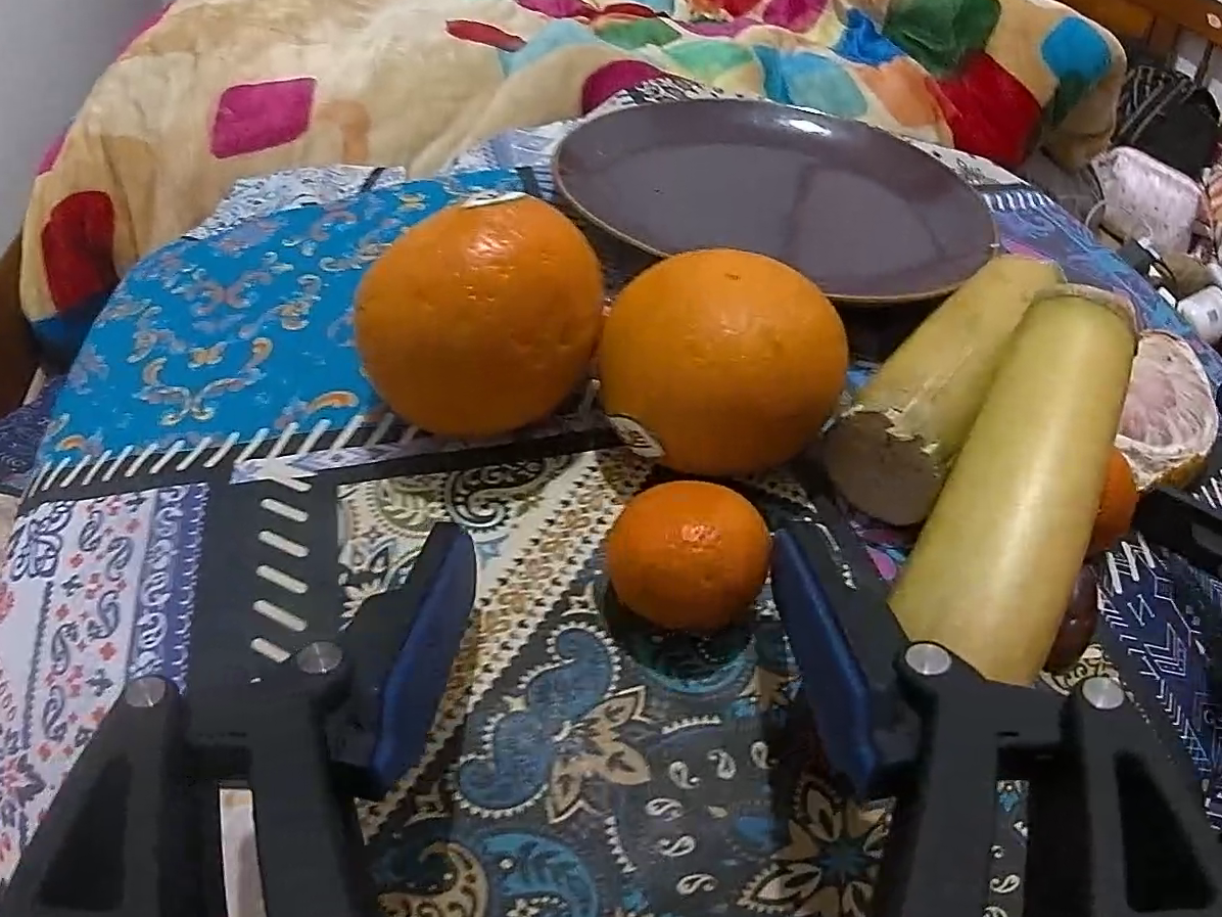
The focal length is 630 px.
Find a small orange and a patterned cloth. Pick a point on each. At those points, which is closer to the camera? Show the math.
Small orange: pixel (688, 549), depth ≈ 11.4 cm
Patterned cloth: pixel (291, 70), depth ≈ 44.8 cm
Compare the depths: 11.4 < 44.8
Closer: small orange
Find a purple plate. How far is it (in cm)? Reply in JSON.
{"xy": [825, 194], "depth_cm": 27.1}
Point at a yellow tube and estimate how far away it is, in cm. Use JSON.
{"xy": [983, 586], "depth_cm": 9.5}
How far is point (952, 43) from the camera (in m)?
0.604
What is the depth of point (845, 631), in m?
0.081
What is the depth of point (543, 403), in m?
0.150
